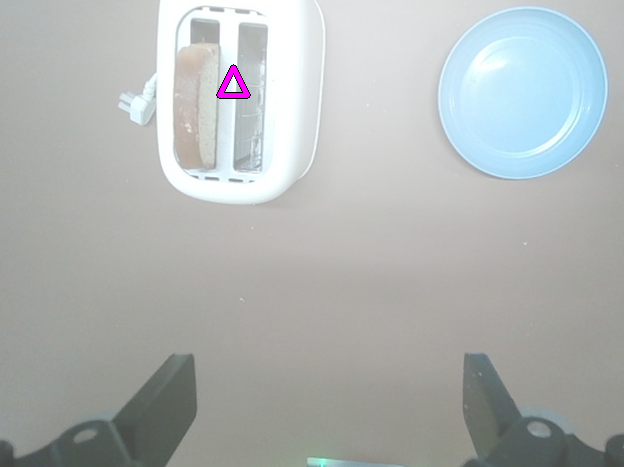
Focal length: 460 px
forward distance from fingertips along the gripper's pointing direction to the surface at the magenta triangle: 9.7 in
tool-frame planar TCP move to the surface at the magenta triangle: Left by 4.0 in, then up by 5.4 in
